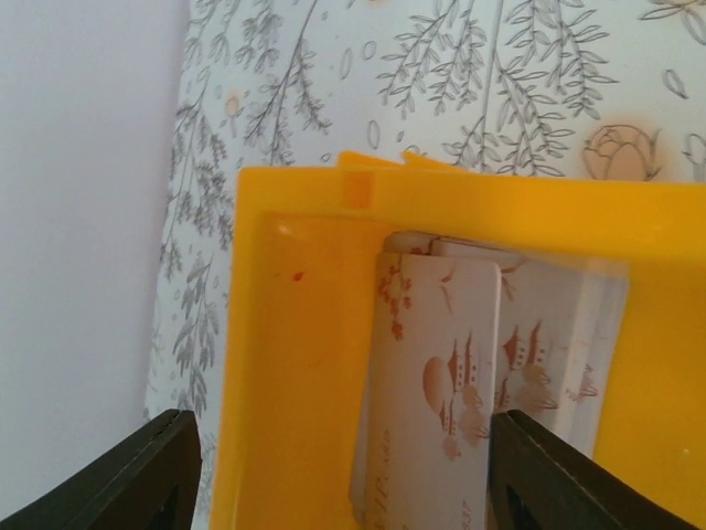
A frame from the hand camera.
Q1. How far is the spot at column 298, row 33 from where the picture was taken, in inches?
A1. Roughly 7.9 inches from the viewpoint.

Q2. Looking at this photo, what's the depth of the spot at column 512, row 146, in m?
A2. 0.148 metres.

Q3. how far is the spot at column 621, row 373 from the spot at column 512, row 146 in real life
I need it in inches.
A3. Around 2.8 inches.

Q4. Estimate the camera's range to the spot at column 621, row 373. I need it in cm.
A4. The camera is 13.0 centimetres from the spot at column 621, row 373.

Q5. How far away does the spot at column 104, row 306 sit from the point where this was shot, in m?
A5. Maybe 0.258 metres.

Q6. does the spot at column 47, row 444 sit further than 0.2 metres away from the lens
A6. Yes

